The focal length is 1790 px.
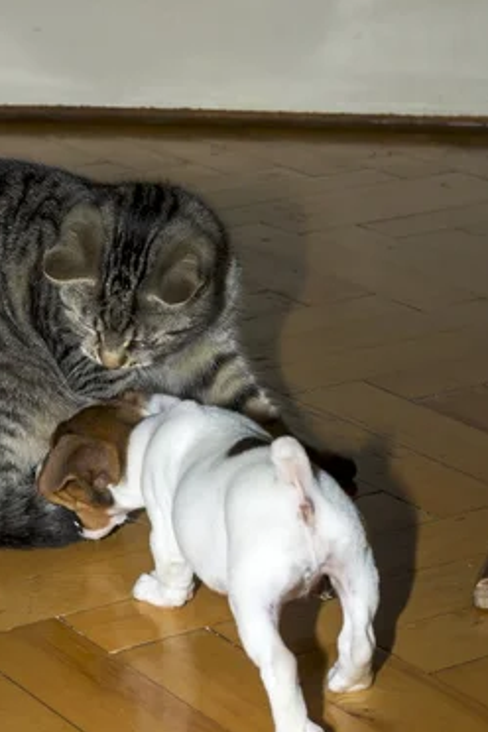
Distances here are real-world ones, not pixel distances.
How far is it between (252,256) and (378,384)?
85 cm

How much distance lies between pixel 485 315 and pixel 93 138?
1749mm

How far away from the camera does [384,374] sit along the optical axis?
3.36 meters

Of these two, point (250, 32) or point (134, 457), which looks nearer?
point (134, 457)

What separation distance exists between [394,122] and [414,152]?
0.26 m

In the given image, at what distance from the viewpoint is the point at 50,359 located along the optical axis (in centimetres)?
291

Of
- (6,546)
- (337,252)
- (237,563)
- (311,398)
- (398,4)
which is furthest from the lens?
(398,4)

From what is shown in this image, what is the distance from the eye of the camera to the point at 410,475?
2.91 meters

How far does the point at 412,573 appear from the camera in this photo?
2575 millimetres

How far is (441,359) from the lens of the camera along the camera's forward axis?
3.45m

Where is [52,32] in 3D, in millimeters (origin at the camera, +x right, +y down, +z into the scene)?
(-561, -975, 5226)

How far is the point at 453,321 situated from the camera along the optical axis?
365 cm

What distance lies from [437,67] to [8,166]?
2.26m

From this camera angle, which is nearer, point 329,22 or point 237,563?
point 237,563

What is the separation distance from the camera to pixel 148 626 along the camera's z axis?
8.02 feet

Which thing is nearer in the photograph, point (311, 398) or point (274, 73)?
point (311, 398)

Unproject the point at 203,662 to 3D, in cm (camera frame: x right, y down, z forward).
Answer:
(-5, 39, 235)

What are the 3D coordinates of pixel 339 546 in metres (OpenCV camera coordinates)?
(0.11, 0.21, 2.08)

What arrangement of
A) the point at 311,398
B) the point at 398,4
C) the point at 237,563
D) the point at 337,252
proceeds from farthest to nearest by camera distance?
the point at 398,4
the point at 337,252
the point at 311,398
the point at 237,563

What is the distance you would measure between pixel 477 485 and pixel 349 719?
0.76m

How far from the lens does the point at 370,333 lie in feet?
11.8

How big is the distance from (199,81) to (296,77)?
0.94 feet

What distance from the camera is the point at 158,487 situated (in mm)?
2340
